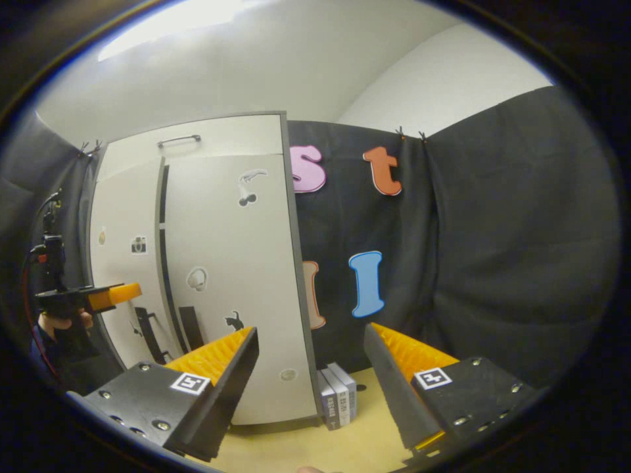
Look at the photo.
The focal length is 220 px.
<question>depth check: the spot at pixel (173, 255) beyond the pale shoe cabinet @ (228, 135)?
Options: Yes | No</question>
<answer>No</answer>
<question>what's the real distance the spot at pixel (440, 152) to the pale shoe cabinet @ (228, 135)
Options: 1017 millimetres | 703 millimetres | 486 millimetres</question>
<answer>1017 millimetres</answer>
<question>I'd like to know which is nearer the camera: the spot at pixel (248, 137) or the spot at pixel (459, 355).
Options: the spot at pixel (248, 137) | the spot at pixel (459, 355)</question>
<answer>the spot at pixel (248, 137)</answer>
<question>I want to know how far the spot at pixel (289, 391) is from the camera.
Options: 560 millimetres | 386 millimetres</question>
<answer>386 millimetres</answer>
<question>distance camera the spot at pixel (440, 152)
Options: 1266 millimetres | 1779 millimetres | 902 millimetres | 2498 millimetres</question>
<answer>902 millimetres</answer>
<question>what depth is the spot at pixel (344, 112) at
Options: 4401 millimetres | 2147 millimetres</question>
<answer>2147 millimetres</answer>
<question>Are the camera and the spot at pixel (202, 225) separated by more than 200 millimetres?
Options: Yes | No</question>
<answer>Yes</answer>
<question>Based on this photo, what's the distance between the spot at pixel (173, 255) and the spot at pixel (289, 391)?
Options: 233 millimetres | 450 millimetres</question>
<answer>450 millimetres</answer>
